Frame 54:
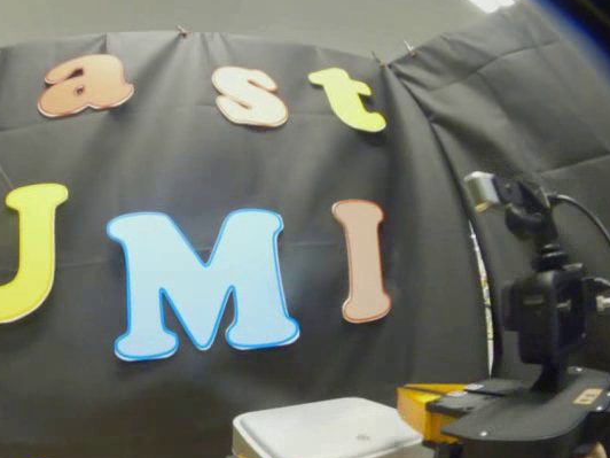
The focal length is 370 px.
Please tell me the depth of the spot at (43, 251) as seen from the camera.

60.2 centimeters

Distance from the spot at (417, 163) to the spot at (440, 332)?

57.5 centimeters

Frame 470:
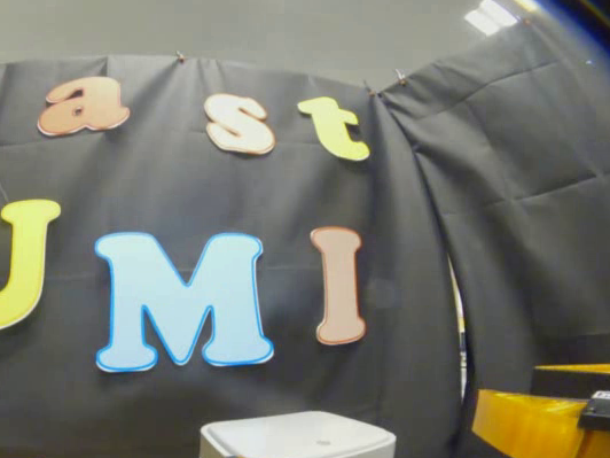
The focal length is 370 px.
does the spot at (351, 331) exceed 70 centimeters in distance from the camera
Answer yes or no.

Yes

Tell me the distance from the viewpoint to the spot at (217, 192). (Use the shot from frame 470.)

91.5 centimeters

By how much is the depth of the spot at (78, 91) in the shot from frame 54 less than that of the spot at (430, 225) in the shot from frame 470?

46.8 centimeters

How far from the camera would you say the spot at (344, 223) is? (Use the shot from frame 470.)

108.3 centimeters

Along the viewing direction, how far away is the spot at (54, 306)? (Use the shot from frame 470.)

60.3 centimeters

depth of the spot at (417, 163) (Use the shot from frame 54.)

117.9 centimeters

